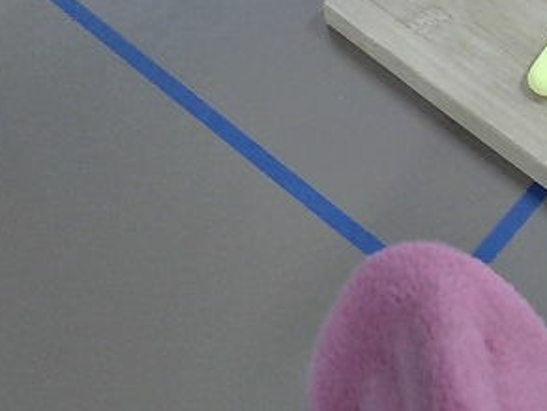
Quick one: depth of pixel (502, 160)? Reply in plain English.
Along the camera's viewing axis, pixel (502, 160) is 0.440 meters out.
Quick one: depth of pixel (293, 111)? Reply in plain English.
Along the camera's viewing axis, pixel (293, 111) is 0.469 meters out.
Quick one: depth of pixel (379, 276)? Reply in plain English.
Along the camera's viewing axis, pixel (379, 276) is 0.188 meters out.
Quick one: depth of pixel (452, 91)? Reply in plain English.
Along the camera's viewing axis, pixel (452, 91) is 0.446 meters out.
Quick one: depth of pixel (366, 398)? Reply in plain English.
Along the camera's viewing axis, pixel (366, 398) is 0.189 meters out.
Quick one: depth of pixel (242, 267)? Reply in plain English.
Along the camera's viewing axis, pixel (242, 267) is 0.429 meters out.
